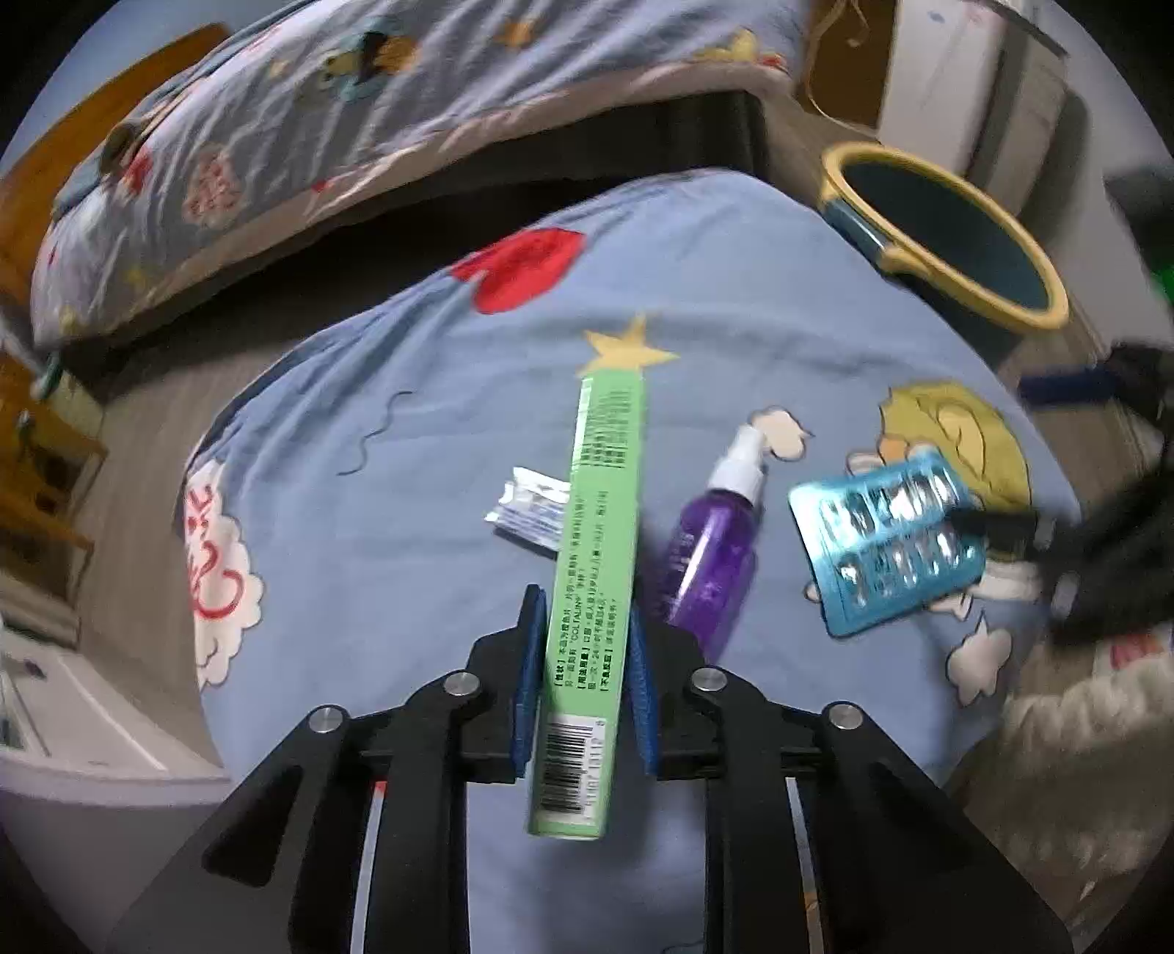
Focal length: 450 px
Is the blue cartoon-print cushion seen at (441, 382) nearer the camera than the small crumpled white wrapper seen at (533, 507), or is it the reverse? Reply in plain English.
Between the small crumpled white wrapper seen at (533, 507) and the blue cartoon-print cushion seen at (441, 382), the nearer to the camera turns out to be the small crumpled white wrapper.
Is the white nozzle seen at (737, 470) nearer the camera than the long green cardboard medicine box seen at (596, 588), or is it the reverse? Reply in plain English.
Between the long green cardboard medicine box seen at (596, 588) and the white nozzle seen at (737, 470), the nearer to the camera turns out to be the long green cardboard medicine box.
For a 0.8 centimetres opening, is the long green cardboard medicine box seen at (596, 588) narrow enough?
No
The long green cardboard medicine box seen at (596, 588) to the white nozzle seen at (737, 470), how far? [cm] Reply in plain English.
Measured in 3D, the distance from the long green cardboard medicine box seen at (596, 588) to the white nozzle seen at (737, 470) is 9.9 centimetres.
